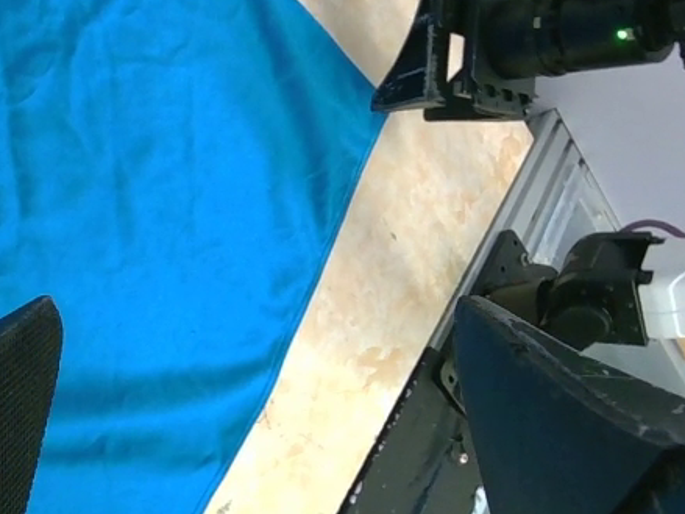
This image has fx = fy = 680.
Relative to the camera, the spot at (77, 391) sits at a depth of 35.6 cm.
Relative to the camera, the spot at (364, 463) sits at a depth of 50.9 cm.
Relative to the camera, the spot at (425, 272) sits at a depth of 59.7 cm.
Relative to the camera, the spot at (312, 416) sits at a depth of 47.7 cm.
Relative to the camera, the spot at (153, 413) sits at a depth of 38.7 cm.
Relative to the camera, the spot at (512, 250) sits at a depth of 68.9 cm.
